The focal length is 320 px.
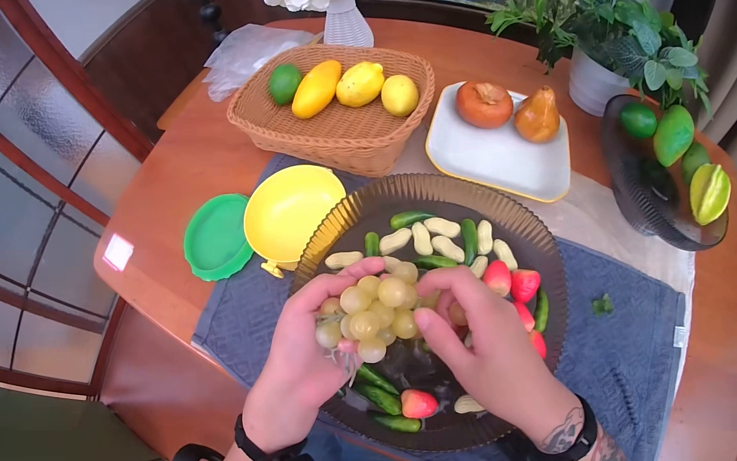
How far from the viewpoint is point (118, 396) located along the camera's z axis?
0.973 meters

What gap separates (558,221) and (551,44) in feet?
0.930

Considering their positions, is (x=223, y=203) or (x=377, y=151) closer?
(x=377, y=151)

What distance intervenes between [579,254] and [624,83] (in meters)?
0.313

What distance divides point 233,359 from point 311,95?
39.8 centimetres

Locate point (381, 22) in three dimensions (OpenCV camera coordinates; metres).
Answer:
(0.038, -0.524, 0.668)

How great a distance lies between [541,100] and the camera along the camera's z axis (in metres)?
0.363

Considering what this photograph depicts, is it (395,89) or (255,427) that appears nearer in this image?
(255,427)

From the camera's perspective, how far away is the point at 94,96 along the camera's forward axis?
0.811m

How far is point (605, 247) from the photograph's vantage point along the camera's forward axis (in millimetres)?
341

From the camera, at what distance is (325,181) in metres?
0.385

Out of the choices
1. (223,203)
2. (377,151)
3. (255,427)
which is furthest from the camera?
(223,203)

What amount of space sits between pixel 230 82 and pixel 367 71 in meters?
0.322

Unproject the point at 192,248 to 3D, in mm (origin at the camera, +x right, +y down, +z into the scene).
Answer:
(-255, 22, 407)

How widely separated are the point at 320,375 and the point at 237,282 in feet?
0.714

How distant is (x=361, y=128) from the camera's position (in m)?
0.468

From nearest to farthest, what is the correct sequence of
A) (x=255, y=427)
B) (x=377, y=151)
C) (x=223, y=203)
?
(x=255, y=427) < (x=377, y=151) < (x=223, y=203)

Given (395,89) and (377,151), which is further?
(395,89)

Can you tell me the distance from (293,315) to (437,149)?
0.290 meters

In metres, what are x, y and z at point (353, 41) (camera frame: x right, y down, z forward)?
(-0.027, -0.376, 0.546)

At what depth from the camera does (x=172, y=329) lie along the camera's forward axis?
370 millimetres

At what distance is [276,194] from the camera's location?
1.232ft

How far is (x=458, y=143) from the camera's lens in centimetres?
42.0
